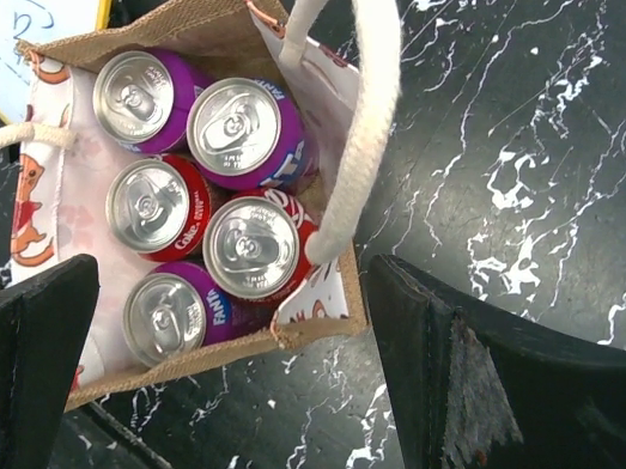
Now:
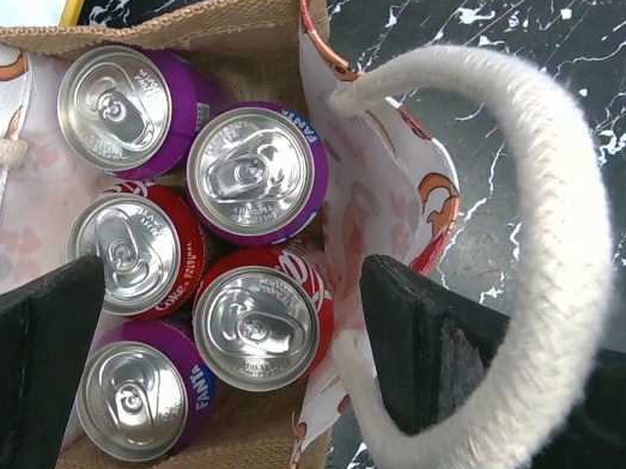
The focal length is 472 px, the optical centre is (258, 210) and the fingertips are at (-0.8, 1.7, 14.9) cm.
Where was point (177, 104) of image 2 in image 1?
[178, 87]
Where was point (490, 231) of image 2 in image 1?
[468, 183]
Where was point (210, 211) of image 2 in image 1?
[207, 162]
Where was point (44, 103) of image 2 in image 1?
[85, 103]
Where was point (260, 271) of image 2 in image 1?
[248, 201]
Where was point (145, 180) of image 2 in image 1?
[161, 150]
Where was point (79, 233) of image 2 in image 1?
[115, 197]
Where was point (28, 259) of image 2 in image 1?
[83, 230]
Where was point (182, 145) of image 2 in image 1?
[184, 117]
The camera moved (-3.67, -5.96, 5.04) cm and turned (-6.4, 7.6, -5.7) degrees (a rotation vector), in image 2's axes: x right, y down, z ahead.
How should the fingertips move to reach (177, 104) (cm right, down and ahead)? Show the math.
Match in image 1: (178, 87)
Lens distortion: small
With the camera's turn undone = (178, 87) rotated by (6.4, -7.6, 5.7) degrees = (124, 13)
Disparity in y = 13 − 104 = -91 px
Pixels from centre = 13 − 210 = -197 px
Depth = (focal length × move down − pixels from centre × move ahead) / disparity = (472 × (-5.96) − (-197) × 5.04) / (-91) = (-2813.12 − (-992.88)) / (-91) = -1820.24 / (-91) = 20.0 cm
Right of the camera = (x − centre x) × depth / focal length = (177 − 258) × 20.0 / 472 = -3.4 cm
Down from the camera = (y − centre y) × depth / focal length = (104 − 210) × 20.0 / 472 = -4.5 cm
Offset = (right, down, depth) − fingertips = (-3.4, -4.5, 20.0) − (-0.8, 1.7, 14.9) = (-2.6, -6.2, 5.1) cm
Between the fingers? no
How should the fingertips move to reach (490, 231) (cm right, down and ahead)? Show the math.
Match in image 1: (468, 183)
Lens distortion: small
With the camera's turn undone = (468, 183) rotated by (6.4, -7.6, 5.7) degrees = (403, 149)
Disparity in x = 403 − 490 = -87 px
Pixels from centre = 403 − 258 = 145 px
Depth = (focal length × move right − pixels from centre × move ahead) / disparity = (472 × (-3.67) − 145 × 5.04) / (-87) = (-1732.24 − 730.8) / (-87) = -2463.04 / (-87) = 28.3 cm
Right of the camera = (x − centre x) × depth / focal length = (490 − 258) × 28.3 / 472 = 13.9 cm
Down from the camera = (y − centre y) × depth / focal length = (231 − 210) × 28.3 / 472 = 1.3 cm
Offset = (right, down, depth) − fingertips = (13.9, 1.3, 28.3) − (-0.8, 1.7, 14.9) = (14.7, -0.4, 13.4) cm
Between the fingers? no
